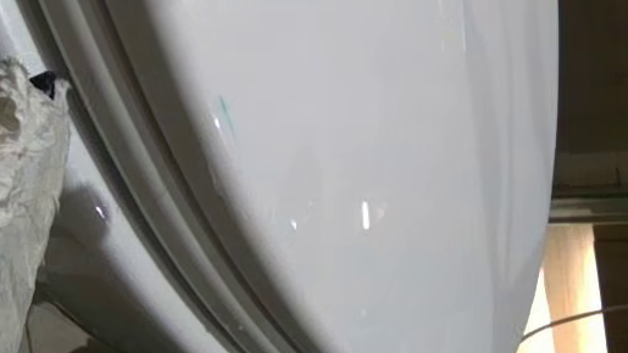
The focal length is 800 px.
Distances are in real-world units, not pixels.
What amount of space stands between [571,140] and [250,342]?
153.8 centimetres

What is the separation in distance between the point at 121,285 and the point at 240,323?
35mm

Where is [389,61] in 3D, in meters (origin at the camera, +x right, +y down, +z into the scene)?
(0.026, -0.039, 0.269)

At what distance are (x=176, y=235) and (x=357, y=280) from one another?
2.58 inches

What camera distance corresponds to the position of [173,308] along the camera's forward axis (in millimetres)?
224

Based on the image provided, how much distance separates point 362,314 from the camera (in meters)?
0.247

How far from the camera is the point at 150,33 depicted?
0.571ft

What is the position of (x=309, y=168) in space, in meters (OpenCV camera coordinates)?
(-0.001, -0.002, 0.225)

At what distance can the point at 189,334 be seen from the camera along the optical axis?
22.9cm

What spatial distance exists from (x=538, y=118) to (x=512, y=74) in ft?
0.156

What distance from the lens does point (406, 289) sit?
0.273 meters

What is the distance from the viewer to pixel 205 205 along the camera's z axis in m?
0.197

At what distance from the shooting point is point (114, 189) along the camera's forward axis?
201mm

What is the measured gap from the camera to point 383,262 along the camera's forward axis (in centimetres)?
26.1

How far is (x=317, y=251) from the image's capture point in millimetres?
227

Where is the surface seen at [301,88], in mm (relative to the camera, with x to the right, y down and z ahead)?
(-3, -25, 224)

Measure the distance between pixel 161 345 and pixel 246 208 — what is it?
6.4cm

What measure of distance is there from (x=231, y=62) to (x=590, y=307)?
124.9 cm
